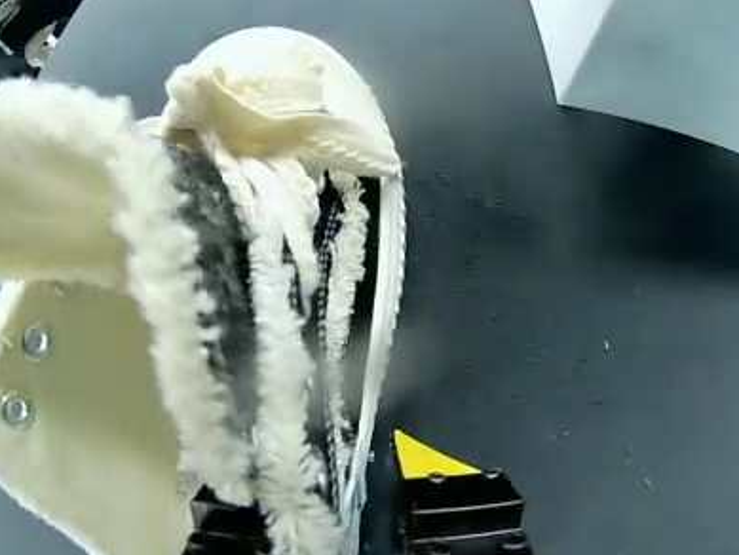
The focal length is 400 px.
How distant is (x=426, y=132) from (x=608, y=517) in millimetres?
192

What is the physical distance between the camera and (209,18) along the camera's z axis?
0.655ft

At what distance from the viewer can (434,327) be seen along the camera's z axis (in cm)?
15.3

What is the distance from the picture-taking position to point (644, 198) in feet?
0.52

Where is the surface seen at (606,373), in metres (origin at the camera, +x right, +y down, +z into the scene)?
(0.100, 0.039, 0.143)

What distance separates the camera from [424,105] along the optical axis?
0.17 metres

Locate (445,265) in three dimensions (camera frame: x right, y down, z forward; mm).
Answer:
(30, -5, 158)

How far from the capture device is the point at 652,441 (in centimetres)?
13.5

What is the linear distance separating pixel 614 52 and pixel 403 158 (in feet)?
0.35

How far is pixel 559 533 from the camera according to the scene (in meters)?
0.13

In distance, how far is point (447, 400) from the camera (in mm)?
147

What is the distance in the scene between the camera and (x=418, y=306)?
0.15 meters

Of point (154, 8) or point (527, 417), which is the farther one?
point (154, 8)

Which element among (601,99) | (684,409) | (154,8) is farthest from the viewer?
(154,8)

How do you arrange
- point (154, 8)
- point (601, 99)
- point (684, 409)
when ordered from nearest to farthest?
1. point (684, 409)
2. point (601, 99)
3. point (154, 8)

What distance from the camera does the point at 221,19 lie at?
0.650 feet

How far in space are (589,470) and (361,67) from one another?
8.36 inches

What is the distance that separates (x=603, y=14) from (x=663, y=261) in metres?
0.11

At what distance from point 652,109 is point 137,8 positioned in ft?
1.13

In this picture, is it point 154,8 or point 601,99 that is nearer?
point 601,99

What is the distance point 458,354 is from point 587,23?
0.15 meters

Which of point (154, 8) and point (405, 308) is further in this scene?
point (154, 8)

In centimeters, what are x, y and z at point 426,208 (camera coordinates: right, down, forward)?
(2.3, -2.9, 16.3)
